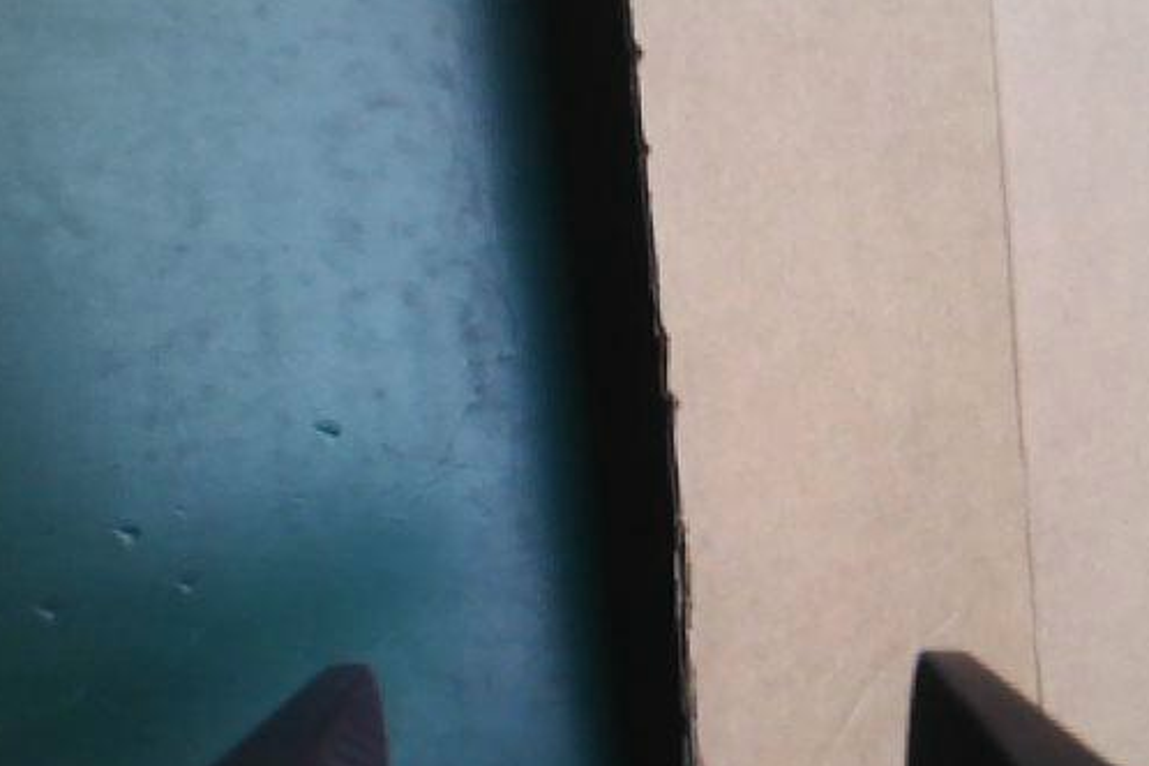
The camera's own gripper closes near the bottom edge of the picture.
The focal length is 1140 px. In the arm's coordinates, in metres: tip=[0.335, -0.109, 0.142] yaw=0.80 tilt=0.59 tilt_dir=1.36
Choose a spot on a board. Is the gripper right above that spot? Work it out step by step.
Board: at (877, 407)
Spot straight below the gripper: (428, 622)
Offset right in the picture ≈ 0.082 m
Offset up in the picture ≈ 0.031 m
Picture right, in the arm's axes = (cos(yaw), sin(yaw)) = (cos(0.80), sin(0.80)) = (0.697, 0.717)
Picture up, in the arm's axes = (-sin(yaw), cos(yaw)) = (-0.717, 0.697)
Move = offset right × picture right + offset up × picture up = 0.082 × (0.697, 0.717) + 0.031 × (-0.717, 0.697) = (0.035, 0.080) m
Target = tip + move = (0.335, -0.109) + (0.035, 0.080) = (0.370, -0.029) m
Length of the move = √(0.035² + 0.080²) = 0.087 m
Lined up (within 0.02 m)? 0.087 ≥ 0.02, so no
